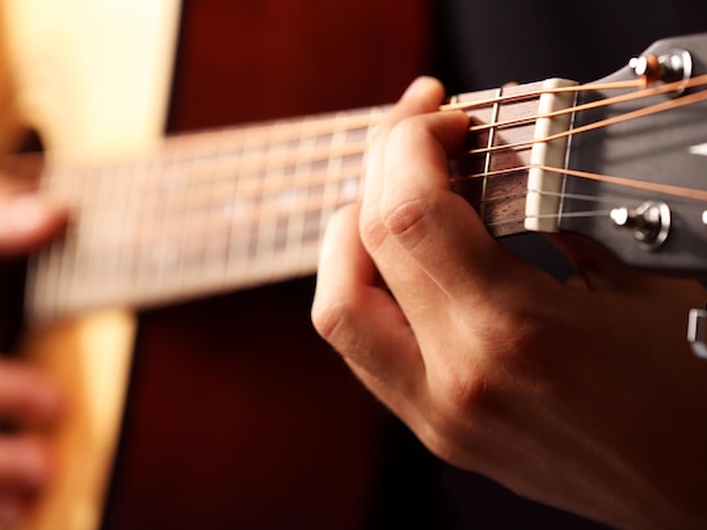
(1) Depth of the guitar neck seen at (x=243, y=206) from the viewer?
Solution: 53.9 centimetres
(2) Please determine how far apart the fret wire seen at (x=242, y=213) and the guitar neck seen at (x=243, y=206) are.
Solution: 0.3 centimetres
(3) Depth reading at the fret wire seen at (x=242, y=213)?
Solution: 53.9 centimetres
